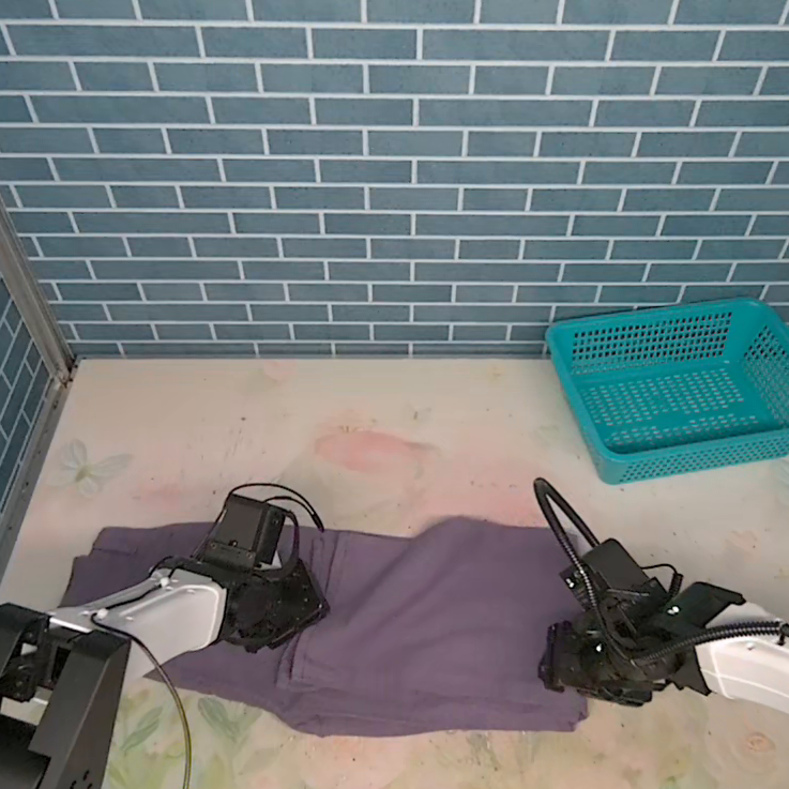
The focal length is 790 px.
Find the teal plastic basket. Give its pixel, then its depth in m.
(662, 391), 1.199 m
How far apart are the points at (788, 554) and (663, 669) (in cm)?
49.1
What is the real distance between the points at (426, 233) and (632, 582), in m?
0.59
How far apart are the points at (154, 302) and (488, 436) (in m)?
0.54
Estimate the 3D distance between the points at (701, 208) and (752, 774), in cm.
70.5
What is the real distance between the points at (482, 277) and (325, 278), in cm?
22.9
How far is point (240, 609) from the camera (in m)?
0.69
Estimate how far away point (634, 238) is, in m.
1.10
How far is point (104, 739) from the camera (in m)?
0.49
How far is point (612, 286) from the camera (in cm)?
117.0
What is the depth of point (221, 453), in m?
1.12
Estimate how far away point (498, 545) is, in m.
1.00
